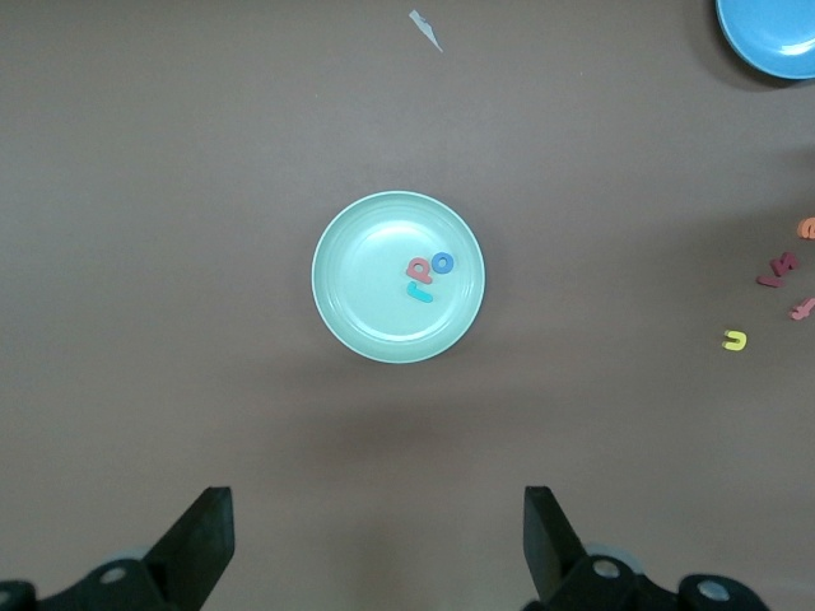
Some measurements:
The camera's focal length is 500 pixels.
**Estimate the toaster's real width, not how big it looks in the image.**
toaster not found

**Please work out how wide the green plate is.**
0.20 meters

